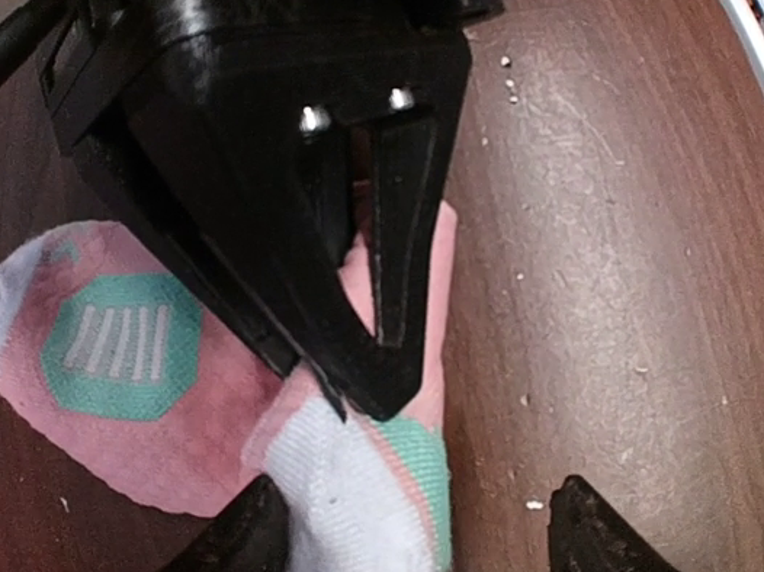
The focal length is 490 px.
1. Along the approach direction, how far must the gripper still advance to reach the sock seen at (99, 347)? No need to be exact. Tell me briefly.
It's 3 centimetres.
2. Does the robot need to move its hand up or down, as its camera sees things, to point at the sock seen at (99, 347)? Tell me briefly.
Up, as the camera sees it.
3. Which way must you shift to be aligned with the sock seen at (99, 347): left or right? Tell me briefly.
The answer is left.
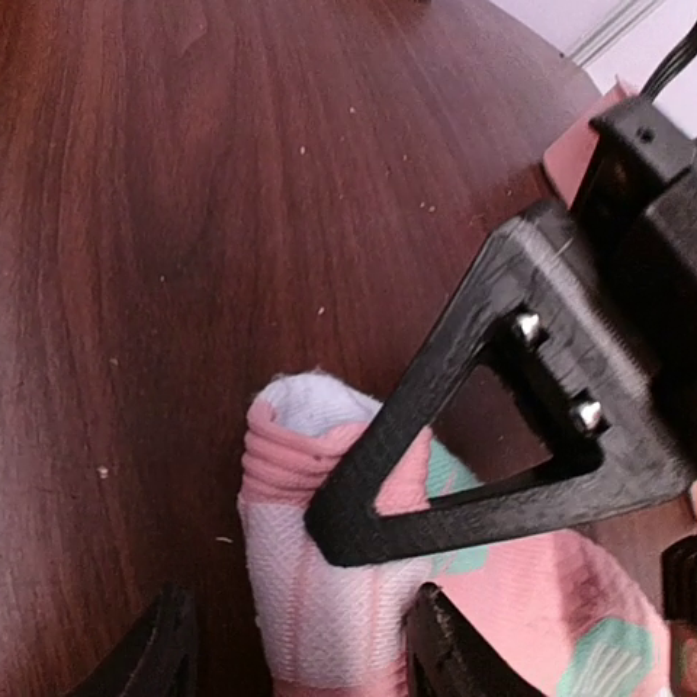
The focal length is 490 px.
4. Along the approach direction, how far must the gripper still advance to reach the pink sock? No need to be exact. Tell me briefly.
It's 3 centimetres.
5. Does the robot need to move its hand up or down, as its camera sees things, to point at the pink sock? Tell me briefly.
Down, as the camera sees it.
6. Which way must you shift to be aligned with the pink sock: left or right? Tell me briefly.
The answer is right.
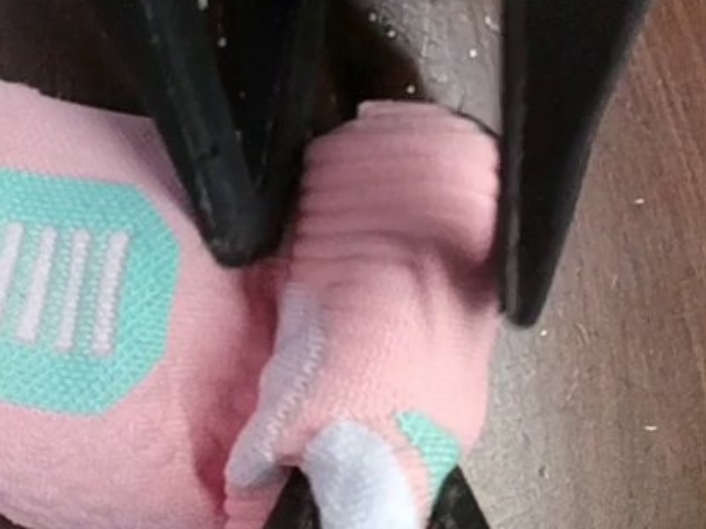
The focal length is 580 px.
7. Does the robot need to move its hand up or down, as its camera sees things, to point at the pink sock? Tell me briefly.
Up, as the camera sees it.
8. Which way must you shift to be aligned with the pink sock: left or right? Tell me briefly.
The answer is left.
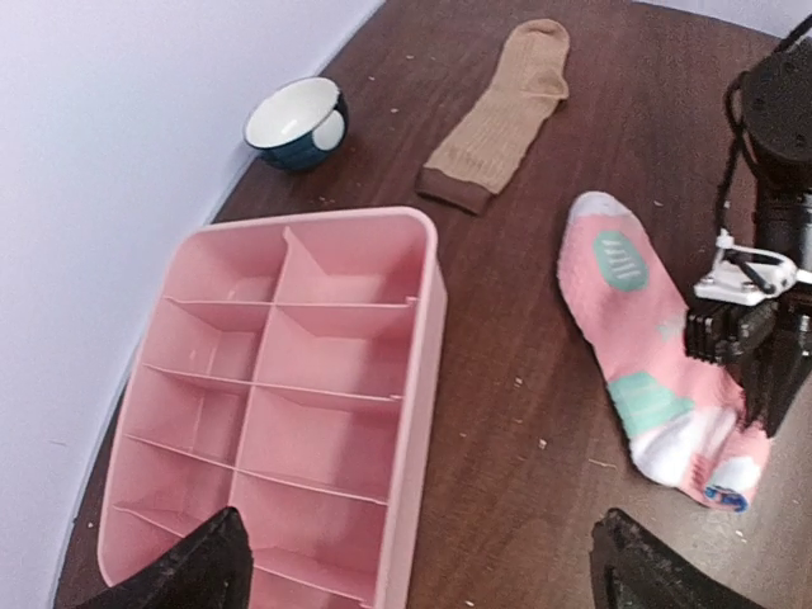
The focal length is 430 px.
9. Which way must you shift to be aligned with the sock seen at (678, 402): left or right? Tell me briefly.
The answer is right.
